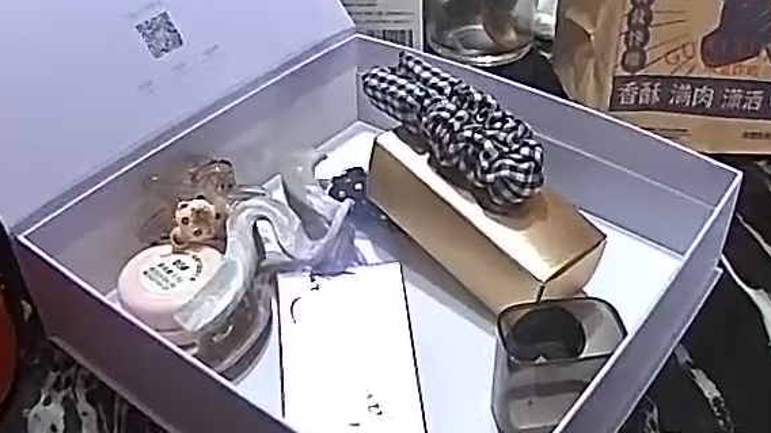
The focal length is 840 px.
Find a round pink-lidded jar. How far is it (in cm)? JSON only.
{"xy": [168, 280], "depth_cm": 34.7}
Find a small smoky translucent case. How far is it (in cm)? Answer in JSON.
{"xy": [555, 361], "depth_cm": 30.7}
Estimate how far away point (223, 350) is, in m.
0.329
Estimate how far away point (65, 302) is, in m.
0.322
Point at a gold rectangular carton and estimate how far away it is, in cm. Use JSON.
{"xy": [487, 232], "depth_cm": 32.8}
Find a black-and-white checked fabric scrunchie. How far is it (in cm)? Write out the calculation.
Position in the image: (460, 130)
Edges: (429, 160), (482, 92)
Apparent size = √((482 − 429)² + (160 − 92)²) = 86 px
Physical size ≈ 3.6 cm
Distance from the camera = focal length × physical size ÷ apparent size = 840 × 3.6 ÷ 86 = 35.2 cm
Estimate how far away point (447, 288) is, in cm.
36.6
